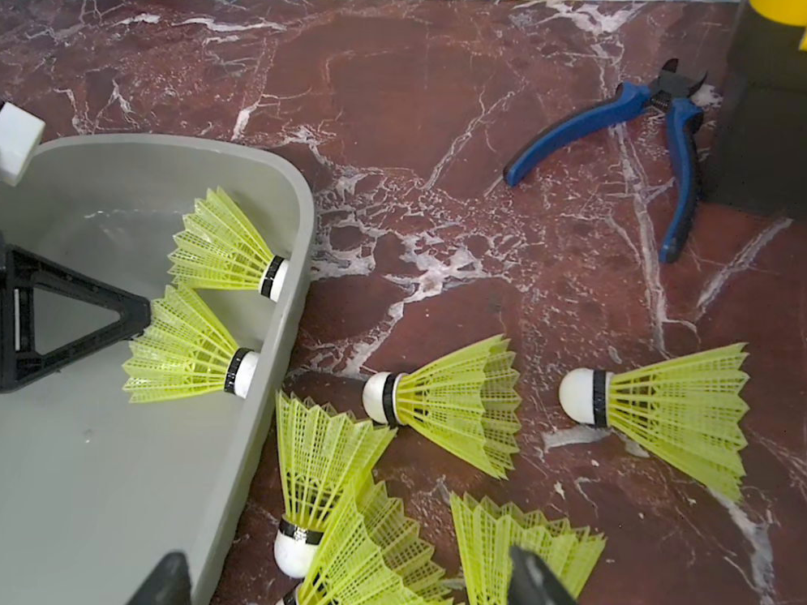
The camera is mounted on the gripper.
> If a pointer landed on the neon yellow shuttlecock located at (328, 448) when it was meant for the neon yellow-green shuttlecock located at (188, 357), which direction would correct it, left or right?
left
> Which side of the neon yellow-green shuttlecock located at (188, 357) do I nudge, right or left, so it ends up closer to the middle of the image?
left
